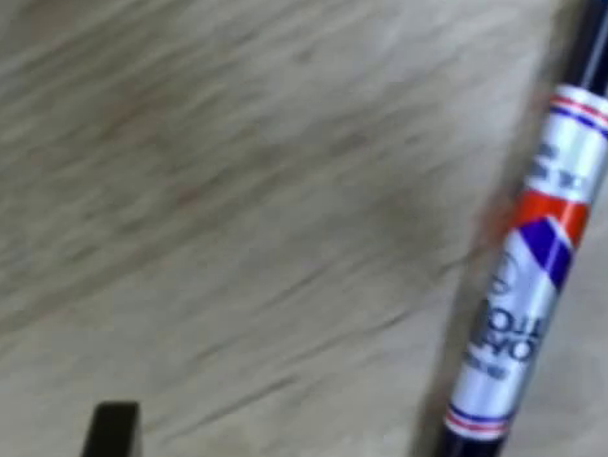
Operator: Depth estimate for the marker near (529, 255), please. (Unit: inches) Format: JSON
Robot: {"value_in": 8.4}
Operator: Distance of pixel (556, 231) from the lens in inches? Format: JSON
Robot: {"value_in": 8.3}
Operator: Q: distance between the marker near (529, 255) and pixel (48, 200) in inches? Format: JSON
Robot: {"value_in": 4.2}
